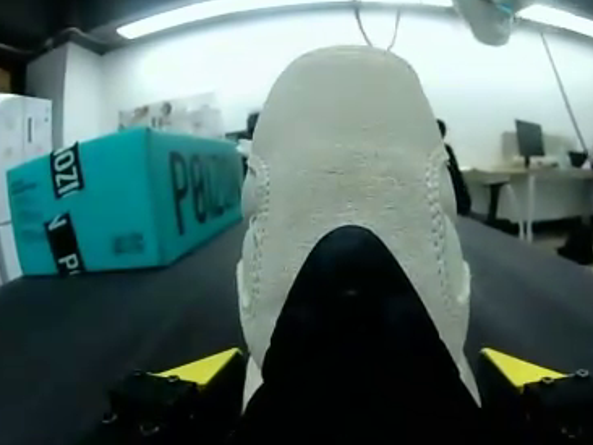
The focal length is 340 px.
Taking depth into account, the point at (541, 287) and the point at (156, 293) are 0.314 metres apart.
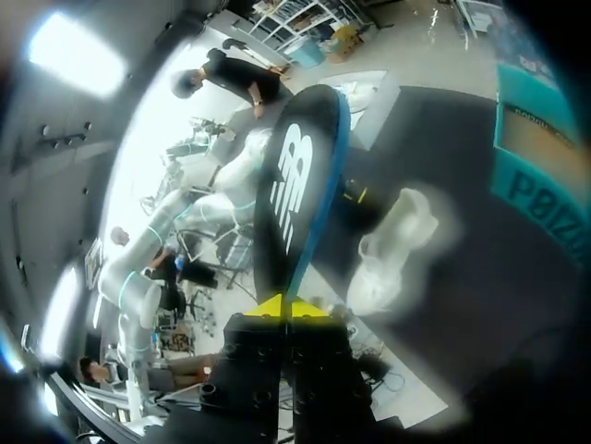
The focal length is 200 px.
Taking depth into account, the point at (228, 98) and the point at (408, 306) are 4.918 metres apart.
